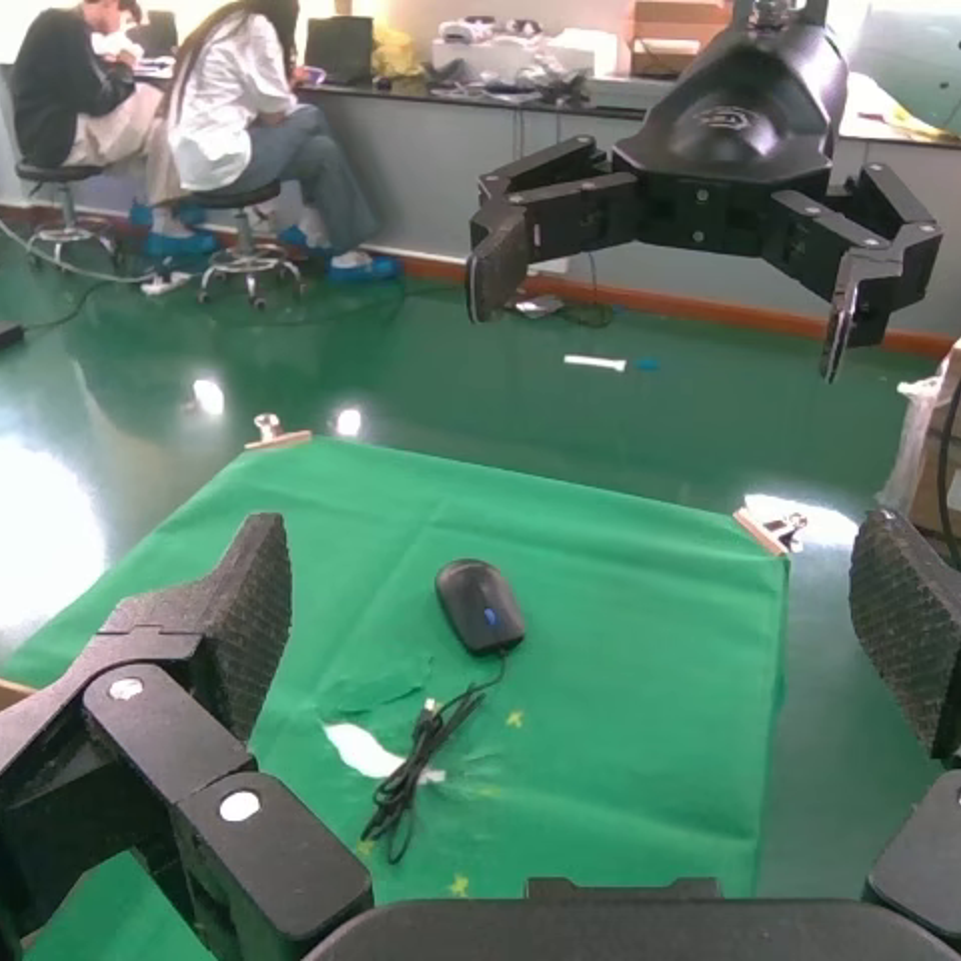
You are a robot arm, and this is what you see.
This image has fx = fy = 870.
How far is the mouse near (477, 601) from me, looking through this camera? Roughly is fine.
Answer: 28 inches
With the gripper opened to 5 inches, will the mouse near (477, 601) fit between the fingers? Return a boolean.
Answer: True
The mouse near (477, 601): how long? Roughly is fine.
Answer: 3 inches
